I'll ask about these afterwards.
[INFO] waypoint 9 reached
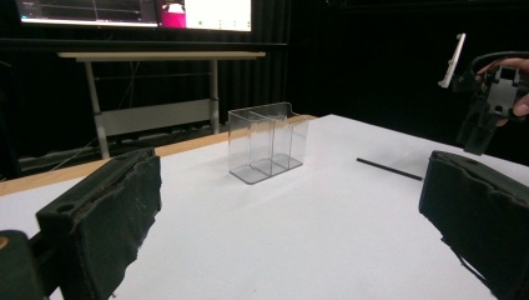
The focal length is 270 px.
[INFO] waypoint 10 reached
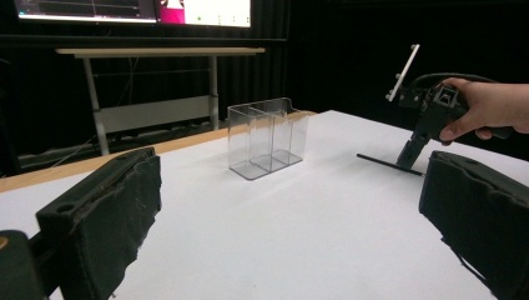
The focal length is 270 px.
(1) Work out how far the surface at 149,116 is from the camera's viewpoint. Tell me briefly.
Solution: 176 centimetres, roughly.
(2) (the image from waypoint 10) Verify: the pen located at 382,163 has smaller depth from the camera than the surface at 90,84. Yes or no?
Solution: Yes
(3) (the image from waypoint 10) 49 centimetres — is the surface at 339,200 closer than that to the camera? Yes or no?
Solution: Yes
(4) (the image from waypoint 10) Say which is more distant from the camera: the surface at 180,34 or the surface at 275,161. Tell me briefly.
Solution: That's the surface at 180,34.
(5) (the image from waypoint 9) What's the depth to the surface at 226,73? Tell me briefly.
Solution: Roughly 248 centimetres.
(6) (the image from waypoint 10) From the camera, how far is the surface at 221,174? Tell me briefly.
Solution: 43 centimetres, roughly.
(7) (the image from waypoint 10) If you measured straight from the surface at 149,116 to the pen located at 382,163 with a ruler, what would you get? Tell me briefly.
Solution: About 162 centimetres.
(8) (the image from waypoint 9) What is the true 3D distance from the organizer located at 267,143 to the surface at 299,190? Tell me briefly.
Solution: ~8 centimetres
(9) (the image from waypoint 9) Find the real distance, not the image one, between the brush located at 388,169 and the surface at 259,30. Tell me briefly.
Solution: Approximately 211 centimetres.
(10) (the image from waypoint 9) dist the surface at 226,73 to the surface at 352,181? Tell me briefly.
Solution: Around 223 centimetres.
